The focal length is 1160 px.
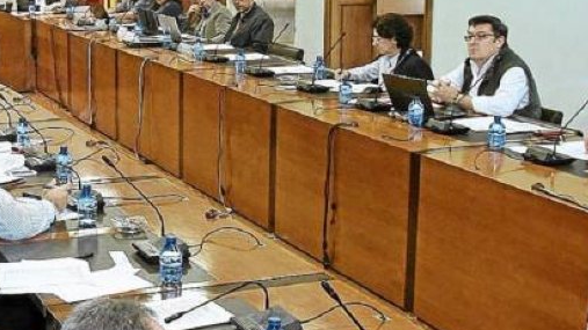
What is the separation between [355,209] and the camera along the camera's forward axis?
196 inches

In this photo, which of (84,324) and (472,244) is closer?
(84,324)

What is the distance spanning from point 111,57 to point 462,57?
243 centimetres

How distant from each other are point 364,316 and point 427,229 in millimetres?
1630

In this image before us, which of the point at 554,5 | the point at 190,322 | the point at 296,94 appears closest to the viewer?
the point at 190,322

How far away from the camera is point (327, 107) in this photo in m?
5.59

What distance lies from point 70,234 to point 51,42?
641 centimetres

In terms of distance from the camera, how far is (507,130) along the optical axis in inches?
198

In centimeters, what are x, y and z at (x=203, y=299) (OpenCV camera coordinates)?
(-23, 35, 298)

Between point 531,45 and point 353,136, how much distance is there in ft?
9.56

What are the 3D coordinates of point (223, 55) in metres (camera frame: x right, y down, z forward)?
(-0.46, -0.71, 7.46)

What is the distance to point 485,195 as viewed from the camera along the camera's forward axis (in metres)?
4.16

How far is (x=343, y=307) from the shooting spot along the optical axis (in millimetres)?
2865

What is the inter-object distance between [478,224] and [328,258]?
1162 mm

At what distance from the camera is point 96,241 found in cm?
355

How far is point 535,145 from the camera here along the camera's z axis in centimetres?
465

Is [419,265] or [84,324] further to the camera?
[419,265]

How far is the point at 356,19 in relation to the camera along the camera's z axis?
9876 mm

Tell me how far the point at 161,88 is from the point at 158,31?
1.51 m

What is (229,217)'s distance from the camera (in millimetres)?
3835

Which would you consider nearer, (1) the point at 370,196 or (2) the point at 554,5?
(1) the point at 370,196

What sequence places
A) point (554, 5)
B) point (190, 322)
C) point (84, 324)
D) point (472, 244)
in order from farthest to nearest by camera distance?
point (554, 5) > point (472, 244) > point (190, 322) > point (84, 324)

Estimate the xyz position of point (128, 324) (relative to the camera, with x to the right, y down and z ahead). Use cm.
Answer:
(-28, 27, 192)
